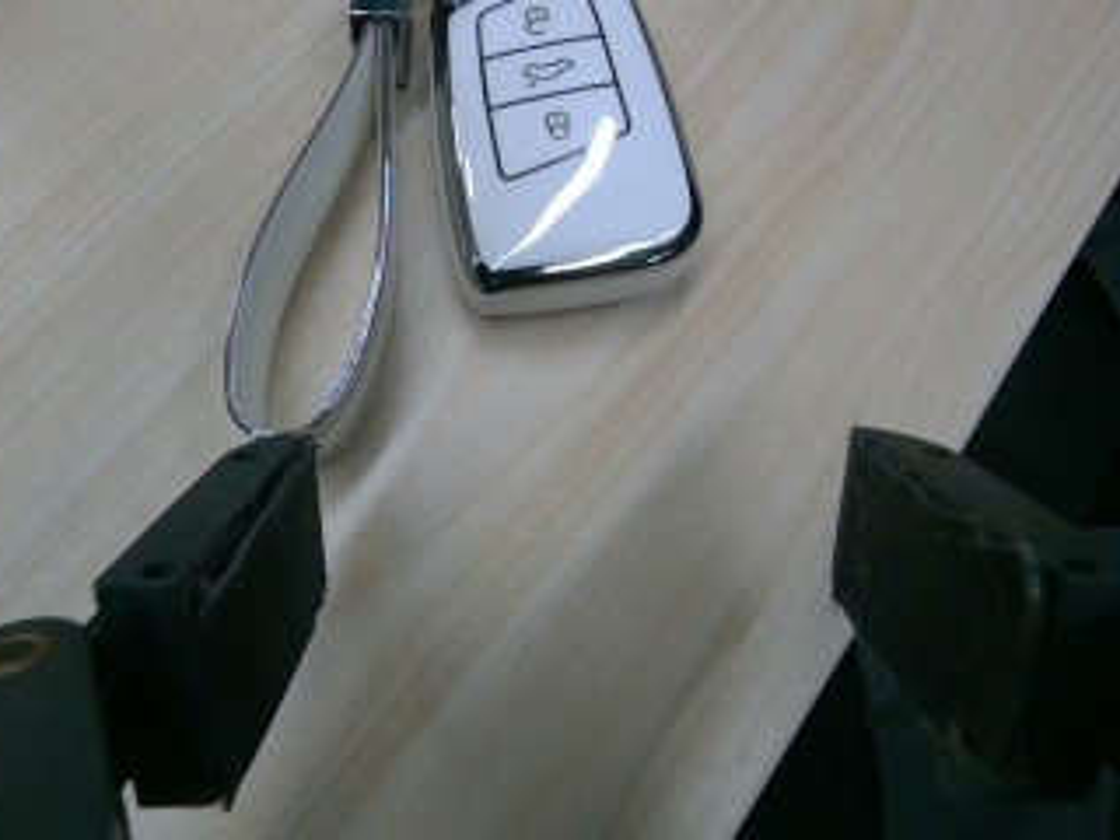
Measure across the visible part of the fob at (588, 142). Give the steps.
Actual size ~ 3.8 cm
Edge pixels: (443, 163), (676, 130)
Apparent size = sqrt((676 - 443)**2 + (163 - 130)**2) = 235 px
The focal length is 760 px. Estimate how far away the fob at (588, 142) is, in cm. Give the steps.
Depth = focal length * actual size / apparent size = 760 * 3.8 / 235 = 12.3 cm
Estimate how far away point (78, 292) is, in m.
0.127
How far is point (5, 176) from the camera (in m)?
0.133
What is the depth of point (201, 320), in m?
0.127
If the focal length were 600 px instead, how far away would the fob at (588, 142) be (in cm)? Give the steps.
Depth = focal length * actual size / apparent size = 600 * 3.8 / 235 = 9.7 cm
